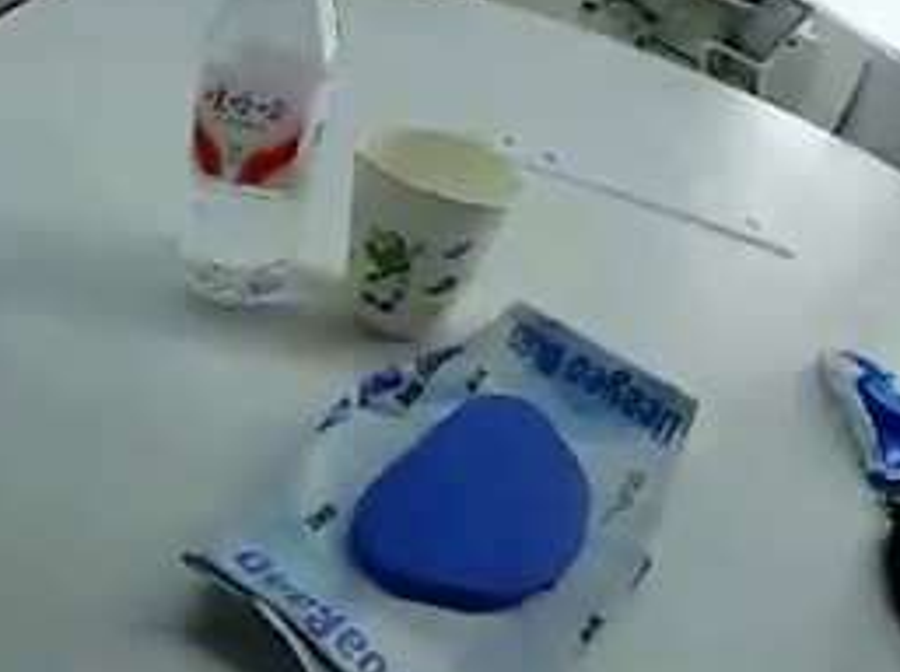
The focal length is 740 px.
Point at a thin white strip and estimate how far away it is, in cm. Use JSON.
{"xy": [639, 201], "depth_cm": 54.6}
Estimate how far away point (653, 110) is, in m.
0.75
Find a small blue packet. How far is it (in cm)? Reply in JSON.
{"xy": [891, 421], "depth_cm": 39.3}
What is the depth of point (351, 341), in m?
0.33
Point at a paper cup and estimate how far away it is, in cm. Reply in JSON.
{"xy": [432, 229], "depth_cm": 29.1}
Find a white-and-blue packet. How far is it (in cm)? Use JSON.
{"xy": [383, 638], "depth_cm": 21.7}
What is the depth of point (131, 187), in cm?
37.2
